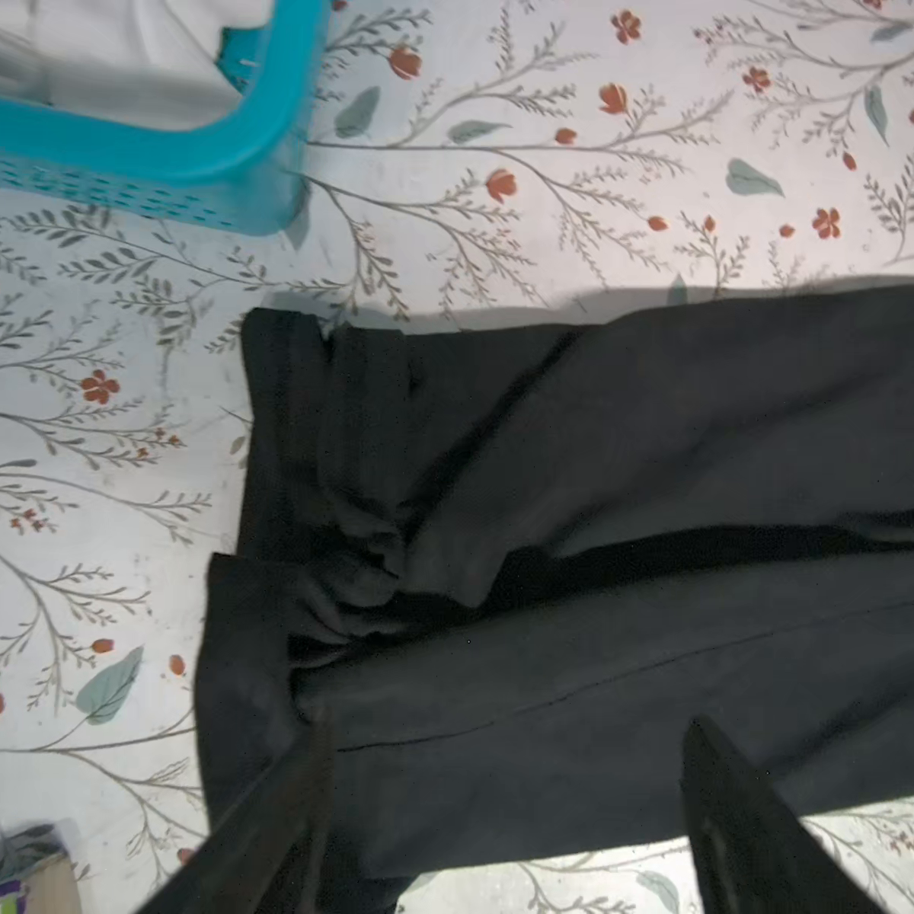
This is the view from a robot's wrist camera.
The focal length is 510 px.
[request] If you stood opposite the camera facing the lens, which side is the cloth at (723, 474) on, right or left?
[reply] left
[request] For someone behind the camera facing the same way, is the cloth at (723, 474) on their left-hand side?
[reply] no
